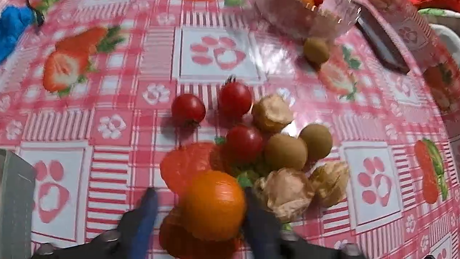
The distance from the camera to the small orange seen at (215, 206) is 4 inches.
